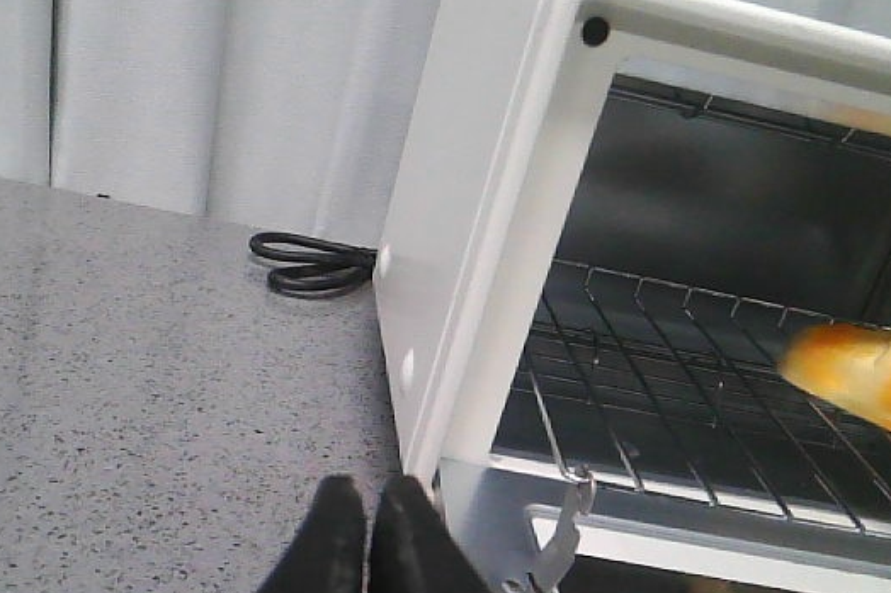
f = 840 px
How far away along the pointing direction is the bread @ x=857, y=367 from the gripper fingertips?
That'd be 17.2 centimetres.
Please say whether the bread @ x=857, y=367 lies to the right of the robot's hand. Write 1 for yes and 0 for no.
1
